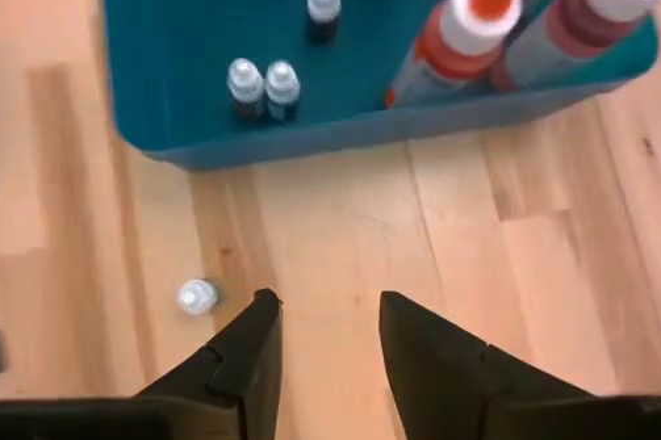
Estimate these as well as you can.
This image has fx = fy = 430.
Along the approach direction, how far must the gripper still advance to reach the blue rectangular plastic tray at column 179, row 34? Roughly is fine. Tell me briefly.
Around 191 millimeters forward.
Operator question: how far should I jog the arm left/right and up/down to center on the blue rectangular plastic tray? Roughly is fine. Answer in a sentence.
Shift 79 millimeters to the left and 79 millimeters up.
